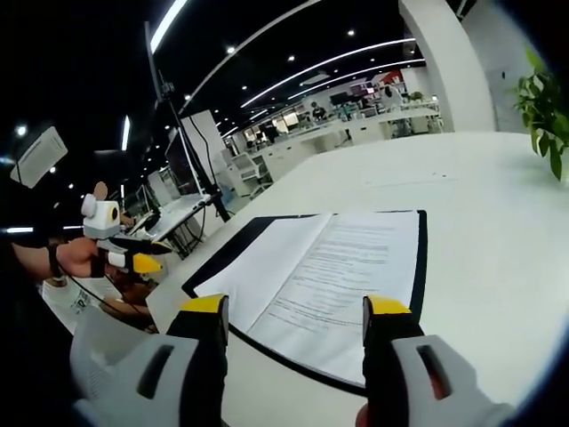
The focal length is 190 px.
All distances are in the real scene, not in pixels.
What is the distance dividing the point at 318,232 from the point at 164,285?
47.4 cm

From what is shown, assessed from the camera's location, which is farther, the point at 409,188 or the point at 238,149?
the point at 238,149

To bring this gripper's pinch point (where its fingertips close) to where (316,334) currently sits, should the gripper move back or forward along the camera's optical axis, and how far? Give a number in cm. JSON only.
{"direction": "forward", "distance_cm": 5.9}

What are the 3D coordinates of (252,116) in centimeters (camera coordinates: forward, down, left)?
(517.3, -314.2, 124.0)

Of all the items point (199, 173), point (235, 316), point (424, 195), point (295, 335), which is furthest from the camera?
point (199, 173)

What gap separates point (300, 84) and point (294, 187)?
5.941m

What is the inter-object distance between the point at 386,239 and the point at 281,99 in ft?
20.402

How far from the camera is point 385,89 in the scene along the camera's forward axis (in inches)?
125.83

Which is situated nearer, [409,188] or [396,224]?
[396,224]

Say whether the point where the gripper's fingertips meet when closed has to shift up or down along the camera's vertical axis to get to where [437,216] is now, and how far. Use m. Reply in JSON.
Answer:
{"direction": "up", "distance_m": 0.064}

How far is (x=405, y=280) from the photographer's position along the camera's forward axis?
0.197m

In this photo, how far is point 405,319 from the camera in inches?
2.73

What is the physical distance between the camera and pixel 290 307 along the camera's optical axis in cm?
23.7

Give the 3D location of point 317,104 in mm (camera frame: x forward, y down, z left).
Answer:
(5035, -3509, -805)

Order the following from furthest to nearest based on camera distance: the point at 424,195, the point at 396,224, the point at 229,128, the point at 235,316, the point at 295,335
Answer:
the point at 229,128 → the point at 424,195 → the point at 396,224 → the point at 235,316 → the point at 295,335

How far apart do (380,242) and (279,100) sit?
620.4 cm

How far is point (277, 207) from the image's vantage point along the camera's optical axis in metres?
0.604

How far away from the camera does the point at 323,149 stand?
10.348ft

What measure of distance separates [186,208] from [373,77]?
7.504 meters

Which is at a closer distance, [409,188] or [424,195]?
[424,195]

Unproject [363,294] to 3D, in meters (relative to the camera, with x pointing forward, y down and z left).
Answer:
(0.208, 0.096, -0.088)

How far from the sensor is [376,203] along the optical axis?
0.395 meters

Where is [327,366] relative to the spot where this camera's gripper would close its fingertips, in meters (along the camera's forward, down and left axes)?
(0.014, 0.085, -0.031)

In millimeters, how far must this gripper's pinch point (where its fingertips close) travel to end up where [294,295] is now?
138

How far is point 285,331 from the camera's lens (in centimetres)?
20.3

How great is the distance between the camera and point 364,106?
3614mm

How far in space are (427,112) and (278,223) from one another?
2.452 meters
